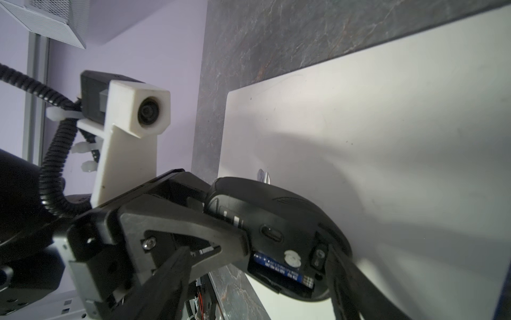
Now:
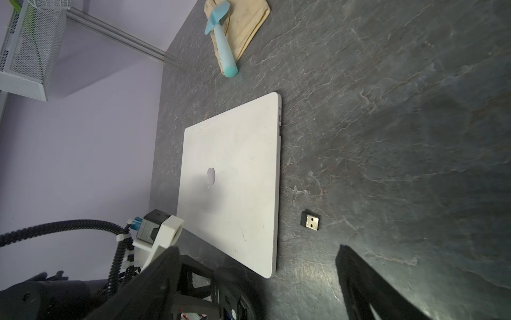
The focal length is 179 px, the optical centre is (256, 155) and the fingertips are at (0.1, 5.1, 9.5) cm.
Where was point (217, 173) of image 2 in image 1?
[272, 180]
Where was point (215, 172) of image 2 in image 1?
[270, 179]
